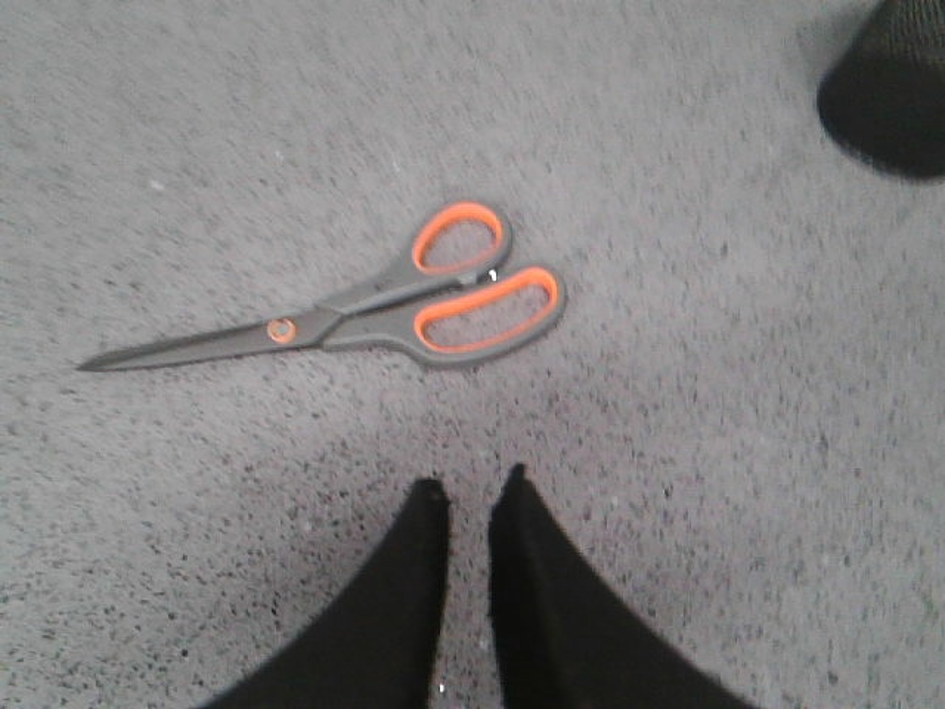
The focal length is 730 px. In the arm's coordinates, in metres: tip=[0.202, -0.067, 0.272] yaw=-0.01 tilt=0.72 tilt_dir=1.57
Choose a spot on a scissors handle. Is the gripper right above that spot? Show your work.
Scissors handle: pixel (399, 328)
Spot straight below the gripper: (471, 532)
Gap right in the picture ≈ -0.027 m
Gap up in the picture ≈ 0.094 m
Picture right, in the arm's axes = (cos(yaw), sin(yaw)) = (cos(-0.01), sin(-0.01)) = (1.000, -0.010)
Picture up, in the arm's axes = (-sin(yaw), cos(yaw)) = (0.010, 1.000)
Move = gap right × picture right + gap up × picture up = -0.027 × (1.000, -0.010) + 0.094 × (0.010, 1.000) = (-0.026, 0.094) m
Target = tip + move = (0.202, -0.067) + (-0.026, 0.094) = (0.176, 0.027) m
Distance to move = √((-0.026)² + 0.094²) = 0.098 m
Lined up (within 0.02 m)? 0.098 ≥ 0.02, so no
